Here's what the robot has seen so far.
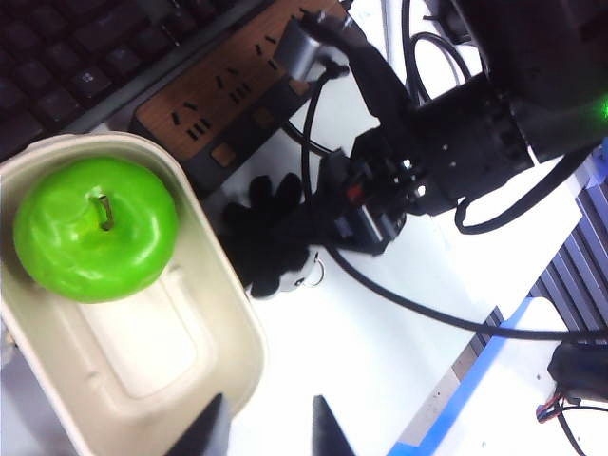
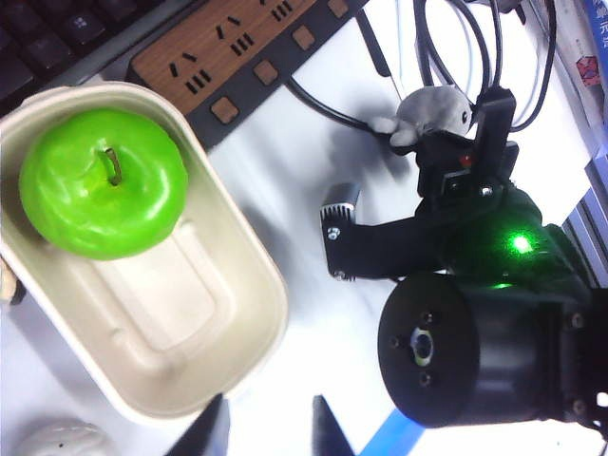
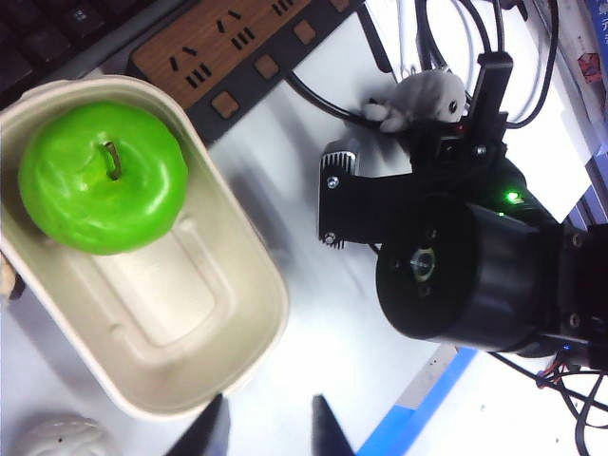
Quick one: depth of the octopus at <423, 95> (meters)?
0.326 metres
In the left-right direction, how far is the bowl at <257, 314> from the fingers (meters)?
left 0.028 metres
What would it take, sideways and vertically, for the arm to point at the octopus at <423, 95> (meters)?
right 0.090 metres, then up 0.009 metres
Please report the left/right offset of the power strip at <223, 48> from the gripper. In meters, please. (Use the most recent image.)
left 0.051 metres
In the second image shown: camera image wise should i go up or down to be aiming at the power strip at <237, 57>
up
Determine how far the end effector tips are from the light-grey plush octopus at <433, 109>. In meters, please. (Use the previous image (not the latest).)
0.282 metres
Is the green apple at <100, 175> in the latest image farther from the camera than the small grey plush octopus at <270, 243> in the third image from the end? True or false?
false
